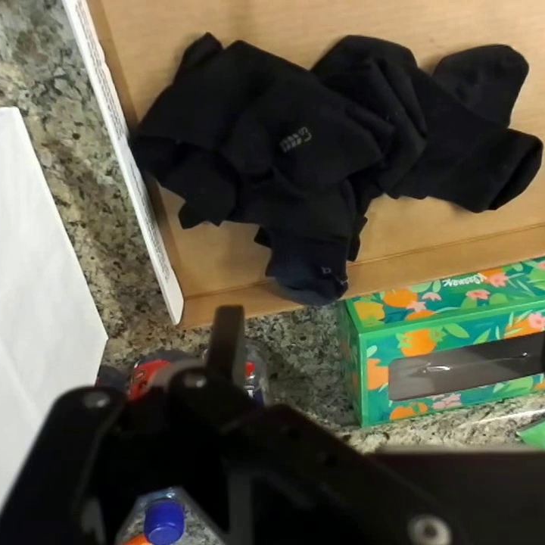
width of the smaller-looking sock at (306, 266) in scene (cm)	6.6
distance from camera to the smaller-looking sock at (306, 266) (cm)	45.8
